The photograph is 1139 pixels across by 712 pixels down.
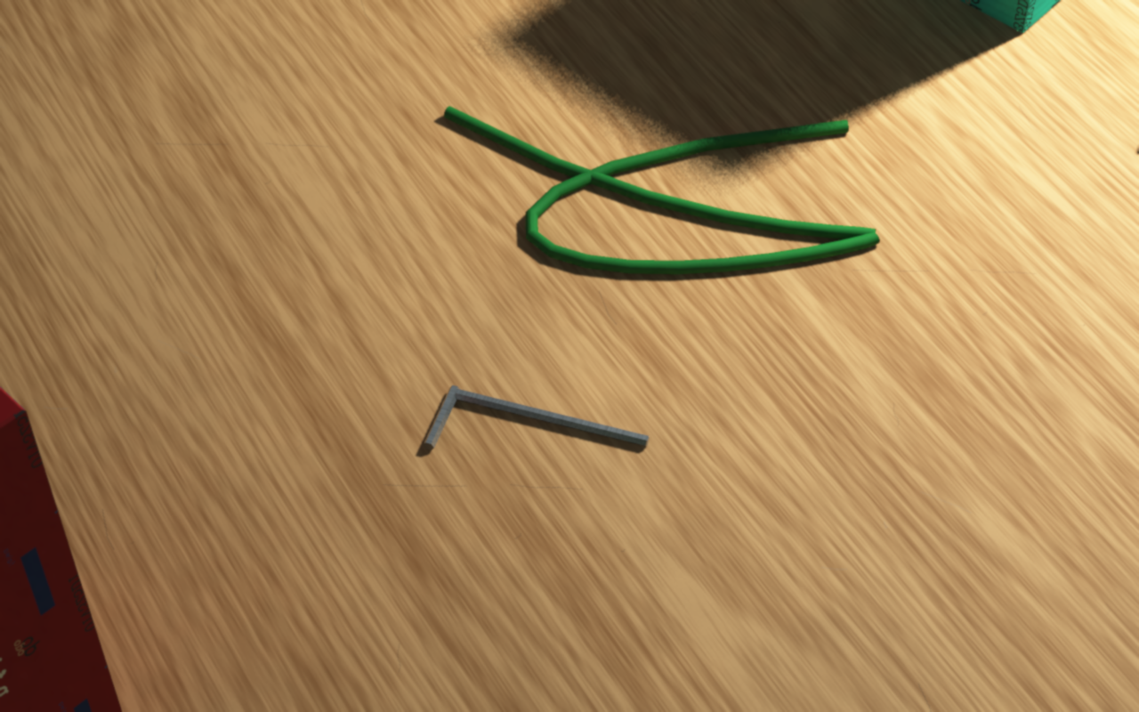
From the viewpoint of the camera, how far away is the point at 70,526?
755 millimetres

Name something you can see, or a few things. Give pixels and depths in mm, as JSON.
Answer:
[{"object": "hex key", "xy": [524, 412], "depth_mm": 784}]

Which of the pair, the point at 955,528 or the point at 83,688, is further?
the point at 955,528

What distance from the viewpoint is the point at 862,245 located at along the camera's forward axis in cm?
83.9

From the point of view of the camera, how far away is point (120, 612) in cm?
73.0

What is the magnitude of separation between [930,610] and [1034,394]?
0.110m

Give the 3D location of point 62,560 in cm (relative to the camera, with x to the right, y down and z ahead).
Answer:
(-14.7, 5.9, 60.7)

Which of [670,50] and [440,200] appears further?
[670,50]

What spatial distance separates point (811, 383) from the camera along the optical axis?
2.615 ft

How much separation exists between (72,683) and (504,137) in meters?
0.328

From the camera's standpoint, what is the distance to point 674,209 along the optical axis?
855 mm

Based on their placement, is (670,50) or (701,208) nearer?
(701,208)

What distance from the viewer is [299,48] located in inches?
36.38

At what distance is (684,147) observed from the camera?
34.41 inches

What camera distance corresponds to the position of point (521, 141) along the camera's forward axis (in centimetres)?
87.7

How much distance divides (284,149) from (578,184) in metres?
0.127

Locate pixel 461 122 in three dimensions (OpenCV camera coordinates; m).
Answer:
(-0.046, -0.099, 0.887)

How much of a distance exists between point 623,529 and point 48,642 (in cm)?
21.8
